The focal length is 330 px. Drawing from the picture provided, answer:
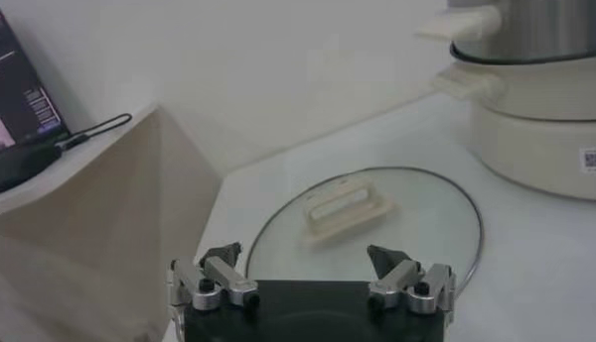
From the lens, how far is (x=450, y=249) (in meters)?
0.328

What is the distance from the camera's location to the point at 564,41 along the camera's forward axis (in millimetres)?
246

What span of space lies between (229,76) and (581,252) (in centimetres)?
58.1

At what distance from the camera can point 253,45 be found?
0.617m

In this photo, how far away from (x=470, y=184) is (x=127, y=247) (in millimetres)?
787

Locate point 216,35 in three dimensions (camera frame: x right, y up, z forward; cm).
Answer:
(-15.4, 25.5, 60.8)

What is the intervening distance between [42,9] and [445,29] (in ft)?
2.257

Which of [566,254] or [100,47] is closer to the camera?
[566,254]

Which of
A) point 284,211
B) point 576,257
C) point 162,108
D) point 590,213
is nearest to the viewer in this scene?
point 576,257

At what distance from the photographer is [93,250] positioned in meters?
0.818

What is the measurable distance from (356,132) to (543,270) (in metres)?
0.412

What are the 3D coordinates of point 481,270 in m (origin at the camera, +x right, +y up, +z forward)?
(0.168, -0.091, 0.300)

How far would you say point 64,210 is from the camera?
2.503 feet

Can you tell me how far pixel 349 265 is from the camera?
36.4cm

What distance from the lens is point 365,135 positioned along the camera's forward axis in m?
0.622

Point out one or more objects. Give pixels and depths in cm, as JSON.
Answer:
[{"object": "cover", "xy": [370, 224], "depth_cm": 40.5}]

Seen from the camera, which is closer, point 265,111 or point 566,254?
point 566,254

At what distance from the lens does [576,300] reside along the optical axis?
250 mm
